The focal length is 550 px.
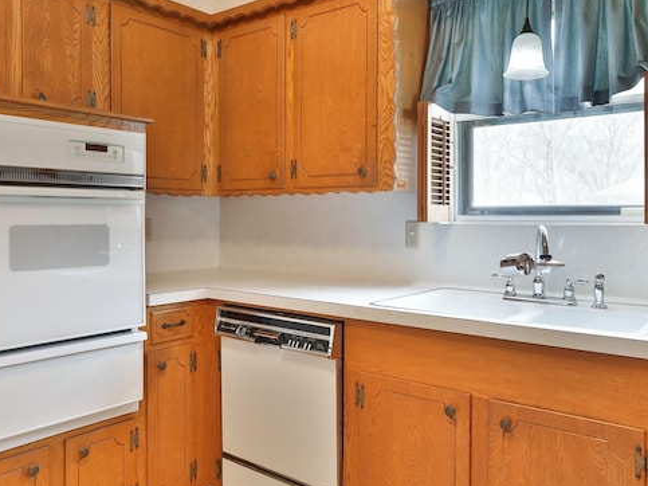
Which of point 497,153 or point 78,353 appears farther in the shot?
point 497,153

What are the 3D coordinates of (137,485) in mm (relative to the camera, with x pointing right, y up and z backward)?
(-750, -973, -2234)

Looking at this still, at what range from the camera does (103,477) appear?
213cm

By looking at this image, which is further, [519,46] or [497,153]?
[497,153]

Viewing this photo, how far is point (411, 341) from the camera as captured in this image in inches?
73.2

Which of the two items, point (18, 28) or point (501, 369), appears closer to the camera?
point (501, 369)

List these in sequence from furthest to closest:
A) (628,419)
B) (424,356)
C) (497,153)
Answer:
1. (497,153)
2. (424,356)
3. (628,419)

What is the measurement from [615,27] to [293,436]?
1.94m

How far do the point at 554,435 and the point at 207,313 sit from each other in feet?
4.86

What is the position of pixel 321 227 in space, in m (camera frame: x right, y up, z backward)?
(-0.01, 0.08, -2.85)

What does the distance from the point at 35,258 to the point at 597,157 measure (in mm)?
2106

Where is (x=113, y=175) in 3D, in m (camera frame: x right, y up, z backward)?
(-0.78, 0.25, -2.04)

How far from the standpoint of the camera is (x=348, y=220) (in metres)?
2.74

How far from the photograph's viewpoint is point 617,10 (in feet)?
6.37

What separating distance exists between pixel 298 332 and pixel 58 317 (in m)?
0.84

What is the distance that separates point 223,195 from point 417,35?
4.06 ft

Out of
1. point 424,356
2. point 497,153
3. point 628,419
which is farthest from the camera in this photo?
point 497,153

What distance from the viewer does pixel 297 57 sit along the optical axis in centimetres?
250

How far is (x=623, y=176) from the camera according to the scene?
2.09m

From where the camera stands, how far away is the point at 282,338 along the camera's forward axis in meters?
2.14

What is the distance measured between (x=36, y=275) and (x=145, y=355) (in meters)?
0.57

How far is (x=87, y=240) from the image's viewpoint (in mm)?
1980

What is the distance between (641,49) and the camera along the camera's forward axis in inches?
73.6
